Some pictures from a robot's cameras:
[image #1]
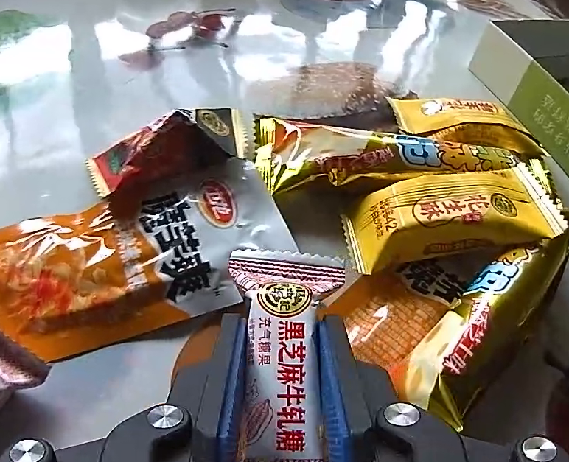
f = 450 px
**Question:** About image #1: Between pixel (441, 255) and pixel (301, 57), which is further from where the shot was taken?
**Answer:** pixel (301, 57)

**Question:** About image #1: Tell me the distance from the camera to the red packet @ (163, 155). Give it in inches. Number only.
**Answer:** 6.0

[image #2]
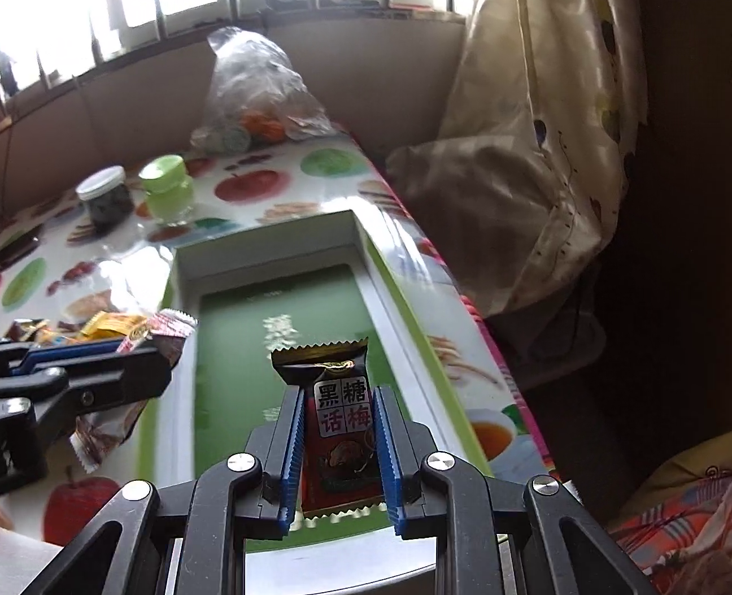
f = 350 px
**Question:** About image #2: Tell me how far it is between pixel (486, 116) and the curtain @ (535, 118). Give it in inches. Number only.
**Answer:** 6.8

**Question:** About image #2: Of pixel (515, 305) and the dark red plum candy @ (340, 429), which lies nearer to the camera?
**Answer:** dark red plum candy @ (340, 429)

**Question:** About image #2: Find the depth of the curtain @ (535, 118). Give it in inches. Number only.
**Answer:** 16.8

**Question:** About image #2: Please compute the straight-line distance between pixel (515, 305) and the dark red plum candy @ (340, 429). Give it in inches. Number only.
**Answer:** 18.8

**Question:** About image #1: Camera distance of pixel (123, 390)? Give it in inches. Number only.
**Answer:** 4.9

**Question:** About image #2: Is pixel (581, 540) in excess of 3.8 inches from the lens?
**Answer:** nope

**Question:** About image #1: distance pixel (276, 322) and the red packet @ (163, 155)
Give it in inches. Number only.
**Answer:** 2.9

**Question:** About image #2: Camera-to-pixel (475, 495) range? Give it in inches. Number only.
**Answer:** 2.6

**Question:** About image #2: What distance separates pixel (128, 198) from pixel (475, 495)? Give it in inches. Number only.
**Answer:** 18.7

